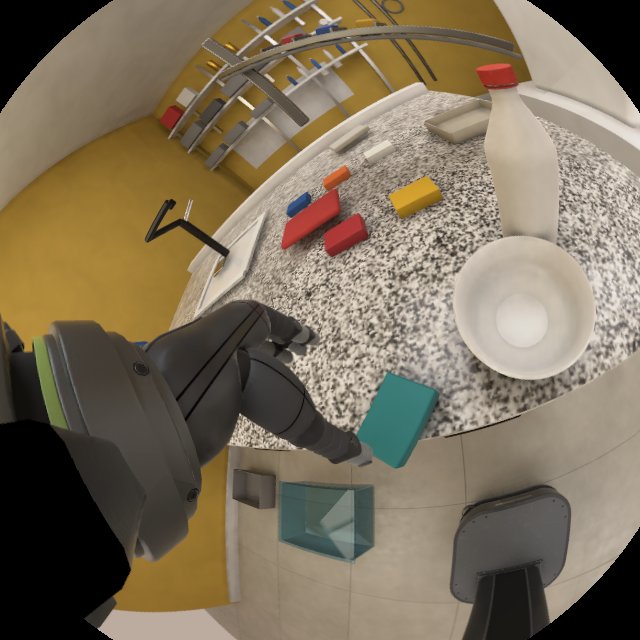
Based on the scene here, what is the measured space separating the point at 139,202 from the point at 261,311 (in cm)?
264.5

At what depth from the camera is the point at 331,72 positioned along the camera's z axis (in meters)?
1.72

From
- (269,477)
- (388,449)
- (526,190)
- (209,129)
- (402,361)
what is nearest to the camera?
(526,190)

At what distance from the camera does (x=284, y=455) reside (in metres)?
1.40

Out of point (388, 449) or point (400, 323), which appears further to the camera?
point (400, 323)

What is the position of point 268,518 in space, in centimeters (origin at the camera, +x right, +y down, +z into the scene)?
(-37.1, 142.9, 118.9)

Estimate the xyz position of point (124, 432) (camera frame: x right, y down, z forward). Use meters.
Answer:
(-0.031, 0.018, 0.024)

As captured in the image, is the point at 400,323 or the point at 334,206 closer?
the point at 400,323

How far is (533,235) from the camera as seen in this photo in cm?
15.1

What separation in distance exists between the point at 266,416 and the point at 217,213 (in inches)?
121.76

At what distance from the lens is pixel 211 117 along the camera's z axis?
1.89m

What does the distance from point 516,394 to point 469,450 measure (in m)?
0.91

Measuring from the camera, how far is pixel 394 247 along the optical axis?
35.6 centimetres

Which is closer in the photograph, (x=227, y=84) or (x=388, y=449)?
(x=388, y=449)

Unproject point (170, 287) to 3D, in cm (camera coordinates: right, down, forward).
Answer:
(-134.5, -29.2, 175.2)

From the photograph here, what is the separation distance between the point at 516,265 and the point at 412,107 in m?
0.97

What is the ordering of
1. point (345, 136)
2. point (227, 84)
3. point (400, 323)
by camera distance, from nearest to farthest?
point (400, 323) < point (345, 136) < point (227, 84)

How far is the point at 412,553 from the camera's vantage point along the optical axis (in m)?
0.62

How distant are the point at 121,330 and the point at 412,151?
6.547 ft

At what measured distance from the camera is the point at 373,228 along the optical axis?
1.358ft

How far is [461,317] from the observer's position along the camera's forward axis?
19.2 centimetres

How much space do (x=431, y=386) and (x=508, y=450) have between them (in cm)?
92.8

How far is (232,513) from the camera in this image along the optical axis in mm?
1331
